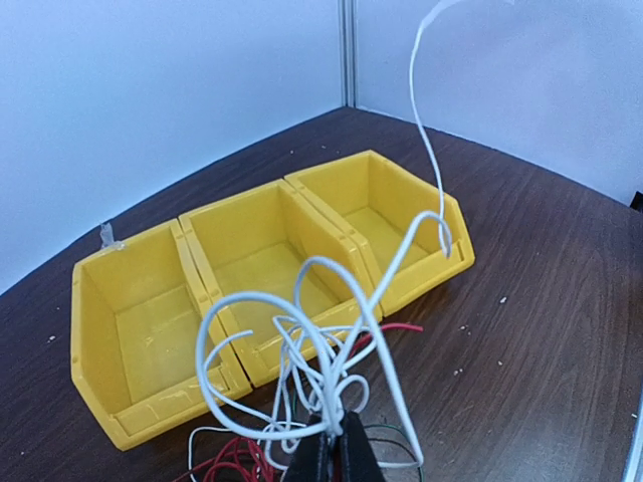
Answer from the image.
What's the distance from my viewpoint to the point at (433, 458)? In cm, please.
21.0 centimeters.
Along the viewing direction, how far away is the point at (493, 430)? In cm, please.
The depth is 21.9 centimeters.
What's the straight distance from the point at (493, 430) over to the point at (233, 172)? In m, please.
Somewhere around 0.515 meters.
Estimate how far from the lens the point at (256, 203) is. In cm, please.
Roughly 34.8 centimeters from the viewpoint.
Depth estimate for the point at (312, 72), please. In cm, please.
About 70.0 centimeters from the camera.
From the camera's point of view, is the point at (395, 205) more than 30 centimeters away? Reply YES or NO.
YES.
